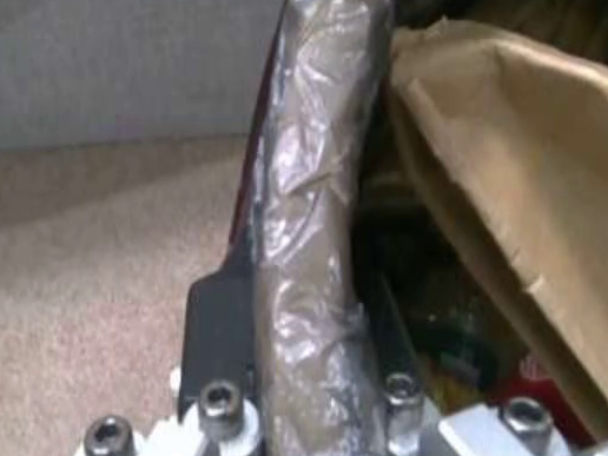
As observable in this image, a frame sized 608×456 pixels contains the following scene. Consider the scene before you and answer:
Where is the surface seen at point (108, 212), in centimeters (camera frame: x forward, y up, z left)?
(51.7, 1.1, 18.1)

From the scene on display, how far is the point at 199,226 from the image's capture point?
0.515 metres

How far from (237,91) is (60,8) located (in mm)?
154

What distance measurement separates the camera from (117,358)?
1.537ft

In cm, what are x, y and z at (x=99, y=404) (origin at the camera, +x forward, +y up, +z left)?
(45.5, -10.9, 16.9)

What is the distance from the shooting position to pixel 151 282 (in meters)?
0.494

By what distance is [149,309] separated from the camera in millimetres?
485

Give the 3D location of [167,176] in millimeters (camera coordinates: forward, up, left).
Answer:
(532, 36, 129)

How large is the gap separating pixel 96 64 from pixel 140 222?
11.4 cm

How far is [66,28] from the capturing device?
434 mm

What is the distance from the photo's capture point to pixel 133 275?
1.627 feet

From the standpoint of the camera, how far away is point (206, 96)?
0.502 m

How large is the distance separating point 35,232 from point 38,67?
0.118m

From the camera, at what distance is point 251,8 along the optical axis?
1.465 feet

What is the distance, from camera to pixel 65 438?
44.4 centimetres
